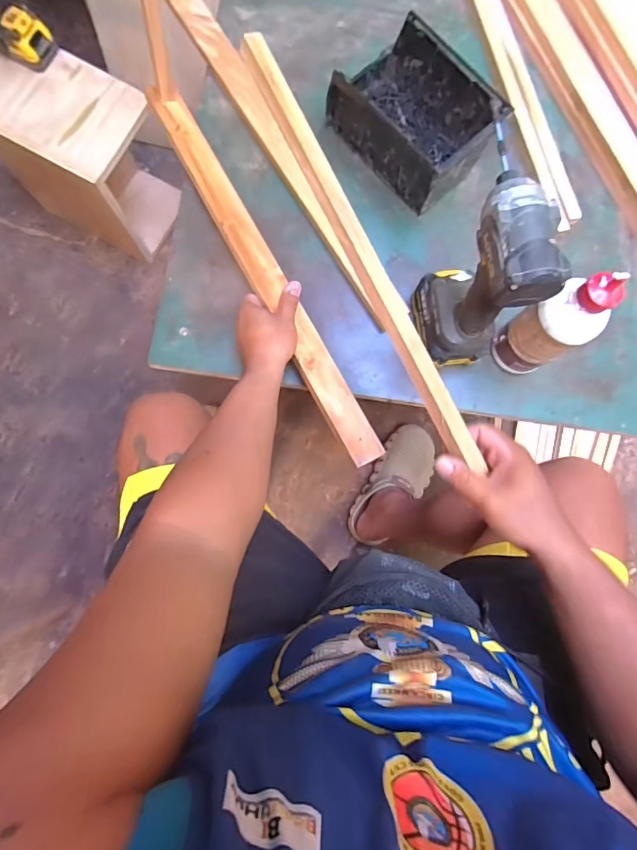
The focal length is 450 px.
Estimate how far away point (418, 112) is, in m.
0.542
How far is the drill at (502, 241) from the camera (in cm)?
49.4
